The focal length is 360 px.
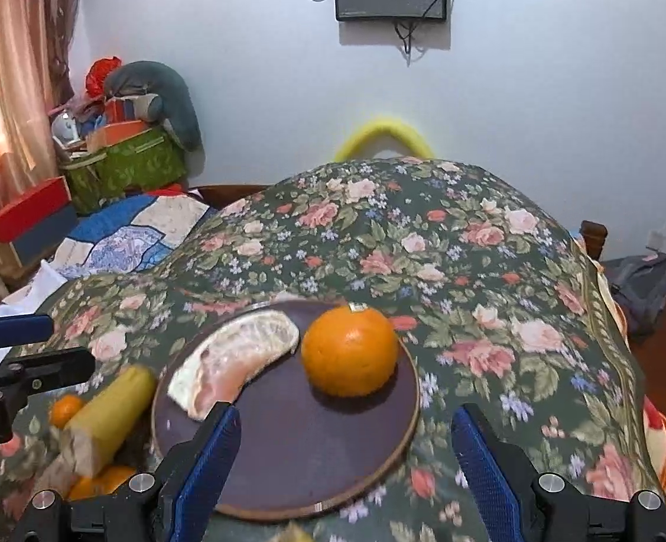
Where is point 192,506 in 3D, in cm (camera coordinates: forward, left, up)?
(6.5, 3.2, -5.1)

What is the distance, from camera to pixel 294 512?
167 mm

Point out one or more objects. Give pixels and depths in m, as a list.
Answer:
- plate (296, 460): 0.210 m
- orange (350, 350): 0.225 m

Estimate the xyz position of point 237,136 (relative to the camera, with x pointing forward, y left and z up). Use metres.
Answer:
(1.577, 0.440, 0.630)

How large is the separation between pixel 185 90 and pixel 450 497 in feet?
5.797

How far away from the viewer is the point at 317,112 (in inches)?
55.78

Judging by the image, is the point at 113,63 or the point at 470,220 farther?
the point at 113,63

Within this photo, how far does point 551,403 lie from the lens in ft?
0.770

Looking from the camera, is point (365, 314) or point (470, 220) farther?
point (470, 220)

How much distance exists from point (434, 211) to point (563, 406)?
37.1 centimetres

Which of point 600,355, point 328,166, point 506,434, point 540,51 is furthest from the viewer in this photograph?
point 540,51

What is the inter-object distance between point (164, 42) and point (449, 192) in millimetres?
1632

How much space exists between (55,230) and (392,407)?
1.167m

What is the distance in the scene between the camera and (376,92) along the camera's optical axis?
4.268 ft

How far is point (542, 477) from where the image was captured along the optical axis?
0.066m

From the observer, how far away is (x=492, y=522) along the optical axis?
65mm

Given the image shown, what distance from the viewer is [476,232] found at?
510mm

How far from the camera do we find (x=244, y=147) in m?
1.600
